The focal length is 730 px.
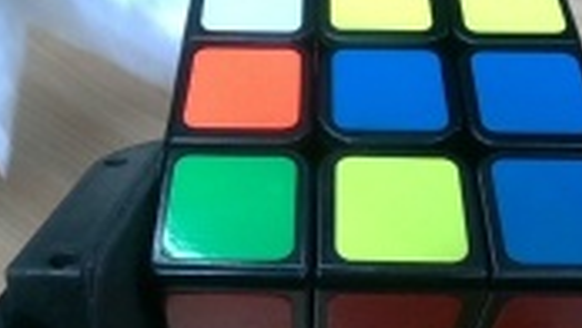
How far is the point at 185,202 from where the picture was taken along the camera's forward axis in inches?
2.94

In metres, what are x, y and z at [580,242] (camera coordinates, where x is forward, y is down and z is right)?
(0.071, 0.008, 0.028)

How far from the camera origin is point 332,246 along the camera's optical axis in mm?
71

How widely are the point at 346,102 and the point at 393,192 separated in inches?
0.53

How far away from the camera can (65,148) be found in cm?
24.7

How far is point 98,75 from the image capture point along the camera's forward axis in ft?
0.883

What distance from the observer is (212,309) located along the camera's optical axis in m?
0.074

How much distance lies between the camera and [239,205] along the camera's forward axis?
74 millimetres

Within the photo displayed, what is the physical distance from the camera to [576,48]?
87 millimetres

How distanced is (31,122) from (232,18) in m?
0.188

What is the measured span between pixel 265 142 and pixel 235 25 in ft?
0.063

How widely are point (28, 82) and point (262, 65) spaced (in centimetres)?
21.0

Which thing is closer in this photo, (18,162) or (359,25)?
(359,25)

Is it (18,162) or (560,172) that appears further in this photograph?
(18,162)

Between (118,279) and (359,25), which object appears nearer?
(118,279)

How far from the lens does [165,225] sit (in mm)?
73

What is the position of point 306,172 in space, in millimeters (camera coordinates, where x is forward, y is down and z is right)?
(77, 1, 2)
